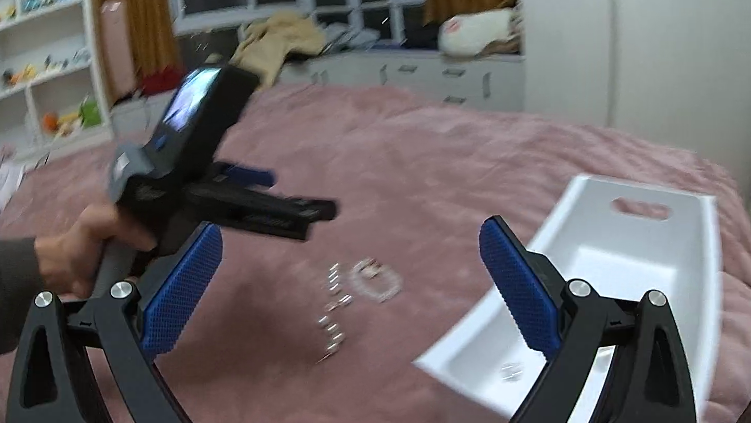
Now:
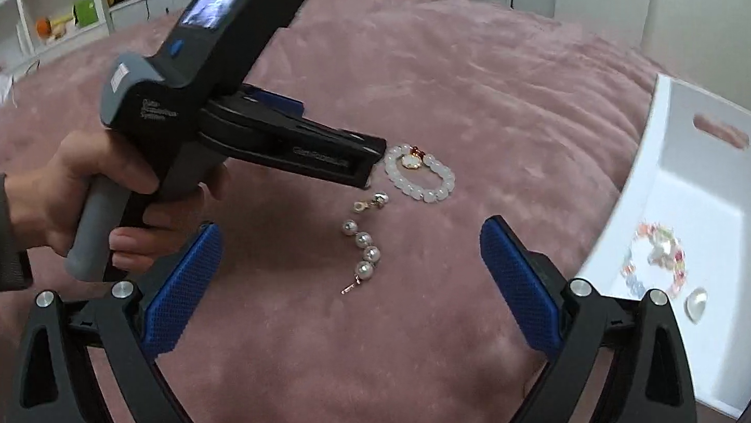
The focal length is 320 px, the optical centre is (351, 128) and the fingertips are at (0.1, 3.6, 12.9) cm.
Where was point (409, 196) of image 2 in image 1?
[366, 298]
